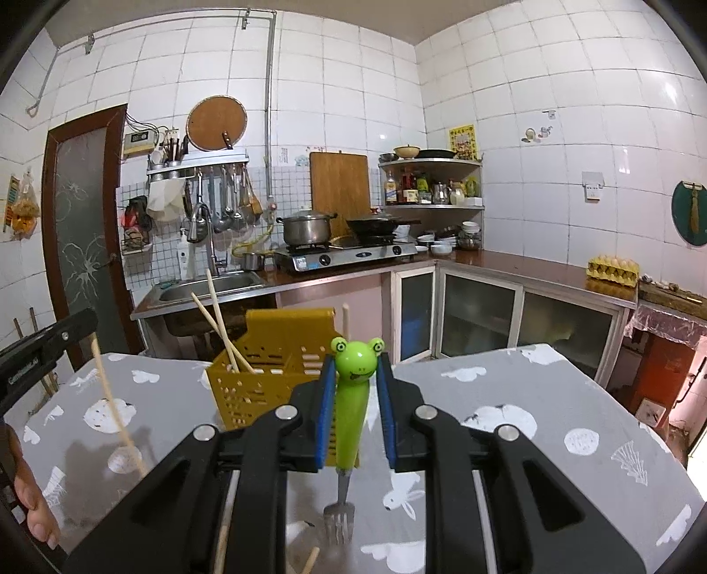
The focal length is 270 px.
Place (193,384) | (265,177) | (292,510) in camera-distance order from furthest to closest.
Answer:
1. (265,177)
2. (193,384)
3. (292,510)

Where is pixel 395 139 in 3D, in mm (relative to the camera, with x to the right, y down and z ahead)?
(319, -1165, 1862)

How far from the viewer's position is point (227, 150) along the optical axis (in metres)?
1.28

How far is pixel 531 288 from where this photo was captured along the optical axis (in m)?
1.00

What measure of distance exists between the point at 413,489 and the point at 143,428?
1.238 ft

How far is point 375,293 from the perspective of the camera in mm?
1394

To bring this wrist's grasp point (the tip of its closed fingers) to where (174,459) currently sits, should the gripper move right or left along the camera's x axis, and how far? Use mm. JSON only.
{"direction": "left", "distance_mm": 48}

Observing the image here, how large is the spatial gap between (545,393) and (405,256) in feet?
4.00

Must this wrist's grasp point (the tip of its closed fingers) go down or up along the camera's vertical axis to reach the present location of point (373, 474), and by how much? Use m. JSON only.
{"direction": "down", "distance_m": 0.164}

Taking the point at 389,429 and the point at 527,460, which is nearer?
the point at 527,460

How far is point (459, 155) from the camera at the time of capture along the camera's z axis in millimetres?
1783

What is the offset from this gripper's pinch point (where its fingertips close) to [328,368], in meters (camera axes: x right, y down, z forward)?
(-0.012, -0.005, -0.024)

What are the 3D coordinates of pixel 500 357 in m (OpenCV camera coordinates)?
(0.273, 0.127, 0.445)

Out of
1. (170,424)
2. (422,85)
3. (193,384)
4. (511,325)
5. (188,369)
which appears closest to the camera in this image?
(170,424)

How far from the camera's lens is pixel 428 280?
1.49m

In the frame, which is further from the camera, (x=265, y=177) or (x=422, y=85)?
(x=422, y=85)

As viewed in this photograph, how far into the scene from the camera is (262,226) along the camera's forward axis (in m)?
1.50

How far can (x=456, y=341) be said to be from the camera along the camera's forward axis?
1.51m

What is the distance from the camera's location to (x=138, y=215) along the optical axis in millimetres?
1046

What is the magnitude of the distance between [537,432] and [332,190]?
1.68 metres

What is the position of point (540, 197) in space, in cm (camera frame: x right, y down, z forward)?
(115.1, -57.3, 133.0)

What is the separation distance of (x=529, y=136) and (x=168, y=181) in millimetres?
2109

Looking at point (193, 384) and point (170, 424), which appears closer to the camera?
point (170, 424)

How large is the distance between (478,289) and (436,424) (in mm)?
1367

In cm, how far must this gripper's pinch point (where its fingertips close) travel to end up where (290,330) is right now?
18.9

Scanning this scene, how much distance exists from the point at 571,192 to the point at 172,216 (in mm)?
2206

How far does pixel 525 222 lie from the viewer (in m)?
1.47
